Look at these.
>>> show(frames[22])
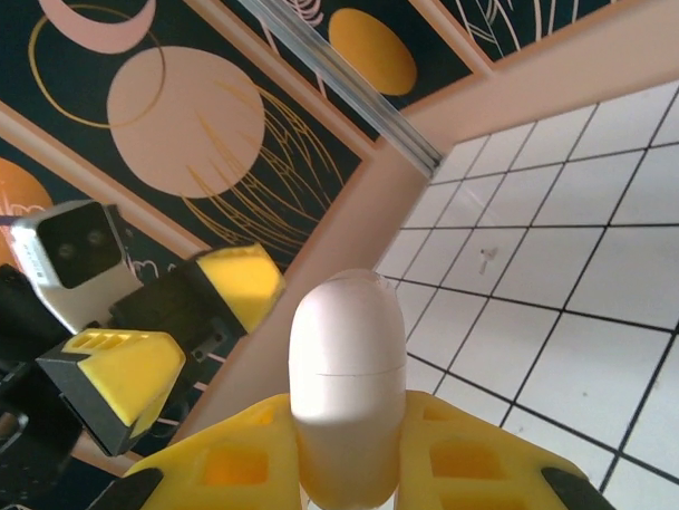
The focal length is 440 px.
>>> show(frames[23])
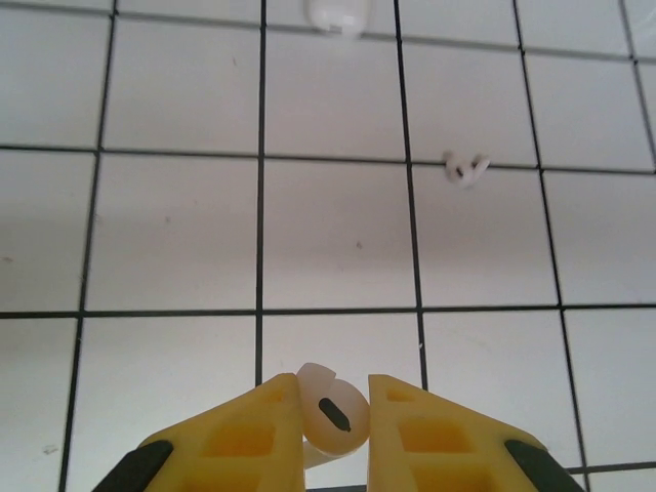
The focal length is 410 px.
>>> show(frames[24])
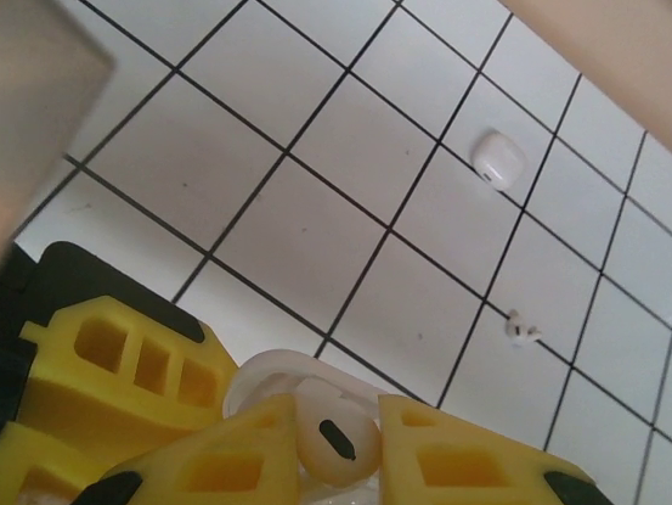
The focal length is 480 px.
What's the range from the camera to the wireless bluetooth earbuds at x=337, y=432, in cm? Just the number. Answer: 8.5
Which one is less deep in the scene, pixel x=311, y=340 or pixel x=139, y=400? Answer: pixel x=139, y=400
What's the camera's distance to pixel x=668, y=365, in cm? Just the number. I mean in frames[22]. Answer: 31.5
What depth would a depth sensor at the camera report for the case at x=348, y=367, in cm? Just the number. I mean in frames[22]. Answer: 7.4
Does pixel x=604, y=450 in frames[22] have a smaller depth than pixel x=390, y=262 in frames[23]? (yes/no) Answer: no
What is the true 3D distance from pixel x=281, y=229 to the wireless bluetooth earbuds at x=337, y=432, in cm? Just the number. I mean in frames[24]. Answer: 26.9
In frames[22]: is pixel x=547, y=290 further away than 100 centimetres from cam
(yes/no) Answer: no
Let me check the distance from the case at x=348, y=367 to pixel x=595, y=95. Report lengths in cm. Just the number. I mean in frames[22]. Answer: 63.3
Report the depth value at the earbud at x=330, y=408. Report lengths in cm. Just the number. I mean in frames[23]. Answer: 8.4
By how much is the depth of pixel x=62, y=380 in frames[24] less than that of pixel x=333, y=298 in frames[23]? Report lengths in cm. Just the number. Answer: 16.8
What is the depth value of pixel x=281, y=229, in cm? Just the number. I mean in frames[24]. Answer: 34.6
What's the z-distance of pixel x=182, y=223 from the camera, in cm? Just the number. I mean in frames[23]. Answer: 24.6
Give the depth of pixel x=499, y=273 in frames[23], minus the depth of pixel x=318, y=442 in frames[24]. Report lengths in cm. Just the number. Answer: 18.6
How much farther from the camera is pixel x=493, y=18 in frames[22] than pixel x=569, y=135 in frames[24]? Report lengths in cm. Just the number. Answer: 7.5
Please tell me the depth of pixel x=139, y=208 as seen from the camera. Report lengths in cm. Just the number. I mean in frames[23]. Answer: 24.5
